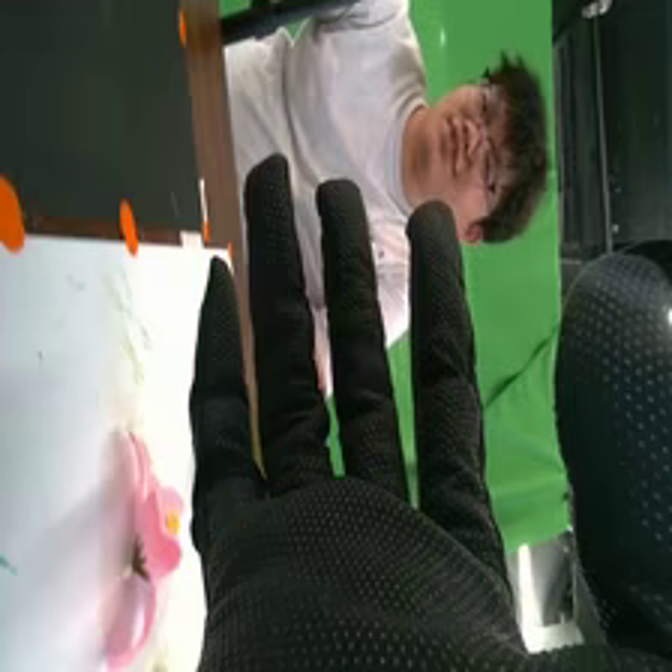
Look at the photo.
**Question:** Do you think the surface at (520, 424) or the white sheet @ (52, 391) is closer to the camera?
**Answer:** The white sheet @ (52, 391), I think.

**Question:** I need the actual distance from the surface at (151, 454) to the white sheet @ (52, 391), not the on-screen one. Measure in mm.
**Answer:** Roughly 69 millimeters.

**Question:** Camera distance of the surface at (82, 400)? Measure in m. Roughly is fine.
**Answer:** Roughly 0.17 meters from the viewpoint.

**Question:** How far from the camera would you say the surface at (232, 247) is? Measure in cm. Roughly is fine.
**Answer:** Estimated at 42 centimeters.

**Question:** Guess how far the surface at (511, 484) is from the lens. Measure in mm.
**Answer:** About 1381 millimeters from the camera.

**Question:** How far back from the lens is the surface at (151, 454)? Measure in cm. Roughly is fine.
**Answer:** About 22 centimeters.

